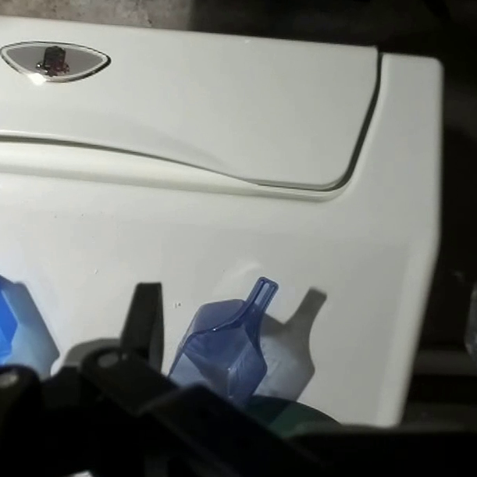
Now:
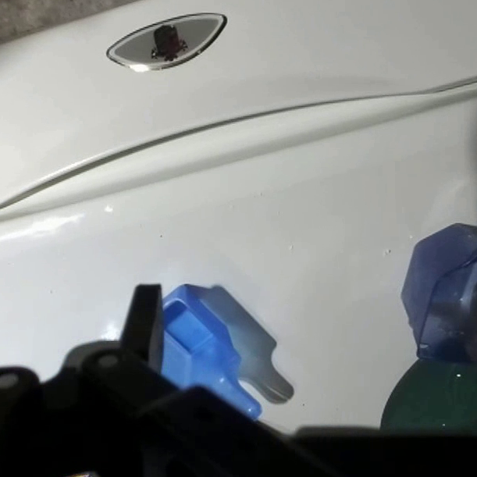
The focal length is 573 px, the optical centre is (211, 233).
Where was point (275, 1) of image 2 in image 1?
[155, 63]
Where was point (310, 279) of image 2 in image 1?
[104, 305]
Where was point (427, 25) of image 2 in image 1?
[266, 128]
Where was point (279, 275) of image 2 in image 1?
[78, 293]
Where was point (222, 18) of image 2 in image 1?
[106, 58]
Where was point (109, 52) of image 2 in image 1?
[2, 50]
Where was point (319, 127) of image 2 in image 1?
[149, 177]
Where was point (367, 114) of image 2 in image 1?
[192, 180]
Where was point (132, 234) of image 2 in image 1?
out of view
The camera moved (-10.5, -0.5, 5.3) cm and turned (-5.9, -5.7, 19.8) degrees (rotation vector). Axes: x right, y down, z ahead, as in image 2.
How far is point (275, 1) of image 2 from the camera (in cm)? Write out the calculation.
Same point in image 1: (155, 63)
Lens distortion: small
With the camera's turn undone = (155, 63) rotated by (5.9, 5.7, -19.8) degrees = (144, 20)
Parallax in x = 144 - 275 = -131 px
Pixels from centre = 144 - 211 = -67 px
Depth = (focal length · move right - pixels from centre · move ahead) / parallax = (573 · (-10.5) - (-67) · 5.3) / (-131) = (-6016.5 - (-355.1)) / (-131) = -5661.4 / (-131) = 43.2 cm
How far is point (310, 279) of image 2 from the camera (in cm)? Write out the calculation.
Same point in image 1: (104, 305)
Lens distortion: small
With the camera's turn undone = (104, 305) rotated by (5.9, 5.7, -19.8) degrees = (182, 268)
Parallax in x = 182 - 310 = -128 px
Pixels from centre = 182 - 211 = -29 px
Depth = (focal length · move right - pixels from centre · move ahead) / parallax = (573 · (-10.5) - (-29) · 5.3) / (-128) = (-6016.5 - (-153.7)) / (-128) = -5862.8 / (-128) = 45.8 cm
